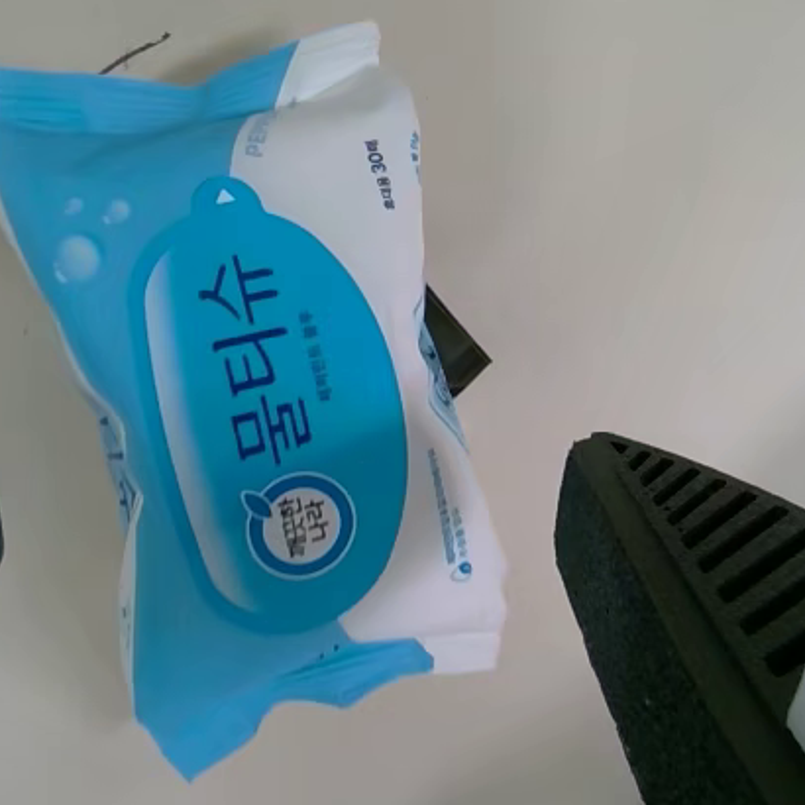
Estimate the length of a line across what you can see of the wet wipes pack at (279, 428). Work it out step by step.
True size ≈ 13.5 cm
Edge pixels: (180, 86), (357, 697)
Apparent size = √((357 − 180)² + (697 − 86)²) = 636 px
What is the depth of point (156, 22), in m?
0.177
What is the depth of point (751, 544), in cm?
8.6
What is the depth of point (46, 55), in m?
0.174
